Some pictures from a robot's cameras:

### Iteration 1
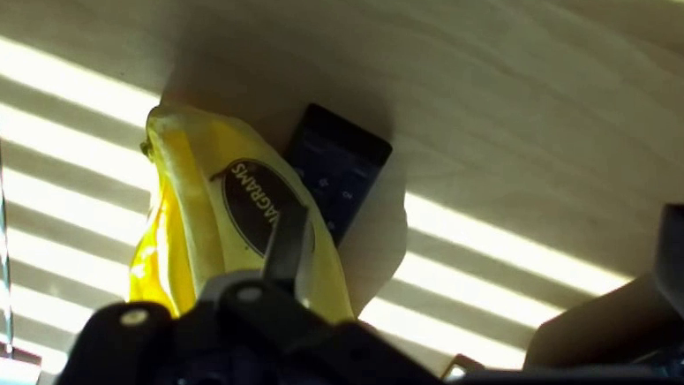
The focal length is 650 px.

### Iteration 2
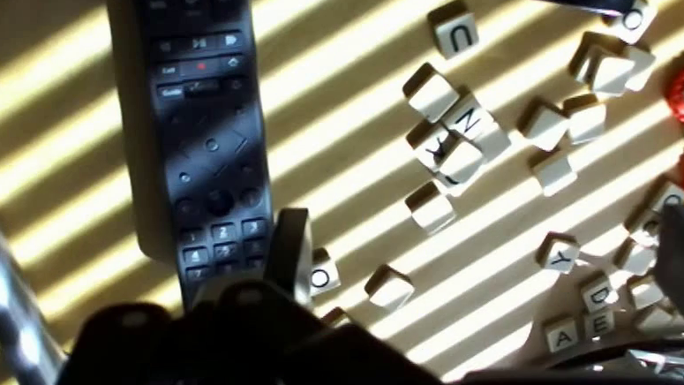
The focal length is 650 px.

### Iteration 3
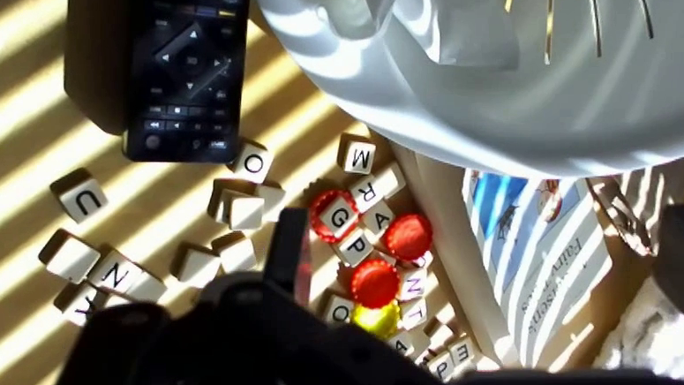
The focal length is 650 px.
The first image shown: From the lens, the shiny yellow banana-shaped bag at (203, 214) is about 245 millimeters away.
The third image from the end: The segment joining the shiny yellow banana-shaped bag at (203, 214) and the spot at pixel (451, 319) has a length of 161 millimeters.
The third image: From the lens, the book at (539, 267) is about 464 millimeters away.
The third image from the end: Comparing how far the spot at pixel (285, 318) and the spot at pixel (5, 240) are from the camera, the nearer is the spot at pixel (285, 318).
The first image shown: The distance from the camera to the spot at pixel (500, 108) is 306 millimeters.
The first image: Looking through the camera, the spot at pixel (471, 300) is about 343 millimeters away.
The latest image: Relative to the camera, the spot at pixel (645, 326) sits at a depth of 555 millimeters.
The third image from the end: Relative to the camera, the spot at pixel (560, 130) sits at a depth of 309 millimeters.
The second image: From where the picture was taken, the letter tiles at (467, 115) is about 308 millimeters away.
